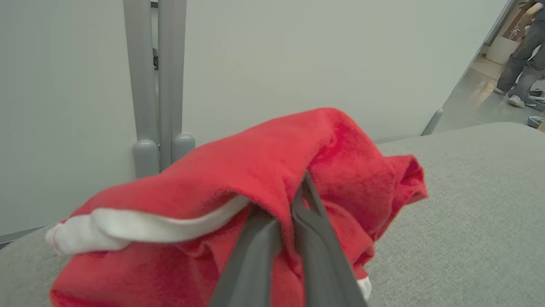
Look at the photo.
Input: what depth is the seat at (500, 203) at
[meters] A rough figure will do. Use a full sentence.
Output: Relative to the camera, the seat at (500, 203) sits at a depth of 0.31 m.
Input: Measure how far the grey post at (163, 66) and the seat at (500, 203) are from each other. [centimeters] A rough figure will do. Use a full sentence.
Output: Taking depth into account, the grey post at (163, 66) and the seat at (500, 203) are 49 cm apart.
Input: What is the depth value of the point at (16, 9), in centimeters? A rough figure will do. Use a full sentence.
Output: The depth of the point at (16, 9) is 29 cm.
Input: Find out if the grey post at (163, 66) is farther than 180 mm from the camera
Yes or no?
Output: Yes.
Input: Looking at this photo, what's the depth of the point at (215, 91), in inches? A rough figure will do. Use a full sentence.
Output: The estimated depth of the point at (215, 91) from the camera is 19 in.
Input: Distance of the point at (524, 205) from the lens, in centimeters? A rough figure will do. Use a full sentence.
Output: The point at (524, 205) has a depth from the camera of 31 cm.
